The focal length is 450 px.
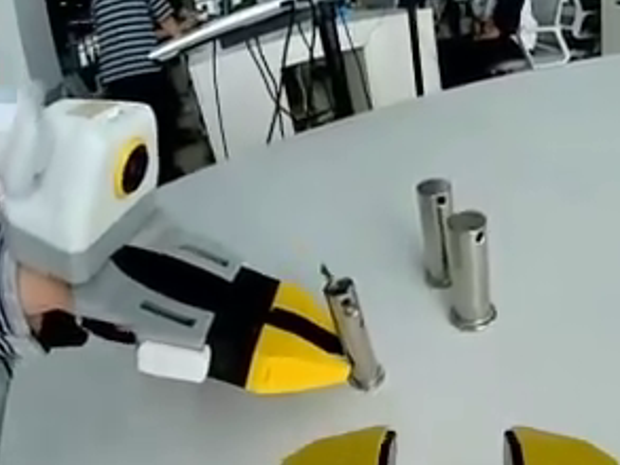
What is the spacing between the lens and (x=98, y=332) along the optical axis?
0.180m

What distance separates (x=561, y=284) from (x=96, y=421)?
303 mm

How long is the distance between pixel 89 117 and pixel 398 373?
188mm

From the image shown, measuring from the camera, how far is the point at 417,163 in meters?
0.431

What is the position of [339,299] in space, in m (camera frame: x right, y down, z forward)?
(0.012, 0.028, 0.187)

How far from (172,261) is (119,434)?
4.45 inches

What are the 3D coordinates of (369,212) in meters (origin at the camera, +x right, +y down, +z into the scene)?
(0.049, -0.017, 0.371)

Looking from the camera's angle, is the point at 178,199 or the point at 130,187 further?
the point at 178,199

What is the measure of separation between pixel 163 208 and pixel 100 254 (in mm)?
320

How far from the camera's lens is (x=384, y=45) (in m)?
1.964

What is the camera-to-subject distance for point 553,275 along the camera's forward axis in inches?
9.69

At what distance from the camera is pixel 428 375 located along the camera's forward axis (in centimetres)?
21.4

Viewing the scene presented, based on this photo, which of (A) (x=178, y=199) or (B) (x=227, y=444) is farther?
(A) (x=178, y=199)

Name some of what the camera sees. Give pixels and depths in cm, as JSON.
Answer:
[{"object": "upright metal pin", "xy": [352, 326], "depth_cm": 19.5}]

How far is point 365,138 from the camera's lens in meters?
0.525

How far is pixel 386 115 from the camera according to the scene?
58.0 centimetres

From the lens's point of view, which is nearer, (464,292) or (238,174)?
(464,292)

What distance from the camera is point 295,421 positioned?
0.212m
